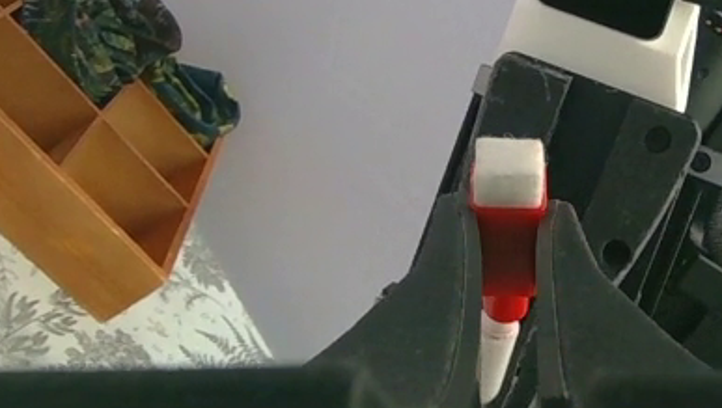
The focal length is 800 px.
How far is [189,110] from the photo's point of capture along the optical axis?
66.3cm

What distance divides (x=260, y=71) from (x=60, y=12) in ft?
0.757

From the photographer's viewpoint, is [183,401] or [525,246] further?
[525,246]

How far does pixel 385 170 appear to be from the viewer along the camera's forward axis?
0.735 m

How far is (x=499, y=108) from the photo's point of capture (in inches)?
8.45

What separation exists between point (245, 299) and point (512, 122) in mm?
584

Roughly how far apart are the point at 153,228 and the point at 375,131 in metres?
0.229

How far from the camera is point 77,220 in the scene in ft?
1.620

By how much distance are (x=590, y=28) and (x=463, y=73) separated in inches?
19.17

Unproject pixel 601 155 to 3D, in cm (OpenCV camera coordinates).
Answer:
(6.6, -1.3, 21.4)

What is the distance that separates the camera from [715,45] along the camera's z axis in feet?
0.899

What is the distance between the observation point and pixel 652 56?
0.222m

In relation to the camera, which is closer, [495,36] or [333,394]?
[333,394]

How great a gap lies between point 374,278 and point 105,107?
28.2cm

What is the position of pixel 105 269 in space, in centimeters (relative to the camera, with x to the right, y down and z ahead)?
(-14.3, 3.6, 50.9)

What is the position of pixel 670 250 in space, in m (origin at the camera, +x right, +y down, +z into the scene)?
(0.092, 0.015, 0.229)

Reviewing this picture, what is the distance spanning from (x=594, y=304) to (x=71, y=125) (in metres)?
0.515

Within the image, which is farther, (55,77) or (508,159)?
(55,77)

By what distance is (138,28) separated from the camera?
2.070 feet

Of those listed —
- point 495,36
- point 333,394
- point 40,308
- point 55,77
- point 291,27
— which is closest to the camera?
point 333,394

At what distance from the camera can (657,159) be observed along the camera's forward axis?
0.202 meters

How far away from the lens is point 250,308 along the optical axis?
768 millimetres

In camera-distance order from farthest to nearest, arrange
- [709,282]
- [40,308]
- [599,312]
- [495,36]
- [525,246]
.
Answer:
[495,36] → [40,308] → [709,282] → [525,246] → [599,312]
